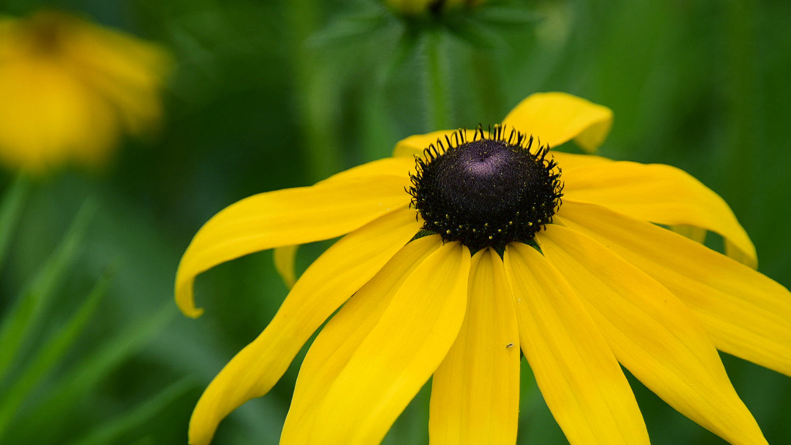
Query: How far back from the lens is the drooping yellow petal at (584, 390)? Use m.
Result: about 0.139 m
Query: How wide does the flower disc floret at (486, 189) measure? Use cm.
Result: about 1.8 cm
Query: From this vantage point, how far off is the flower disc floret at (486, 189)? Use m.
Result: about 0.151 m
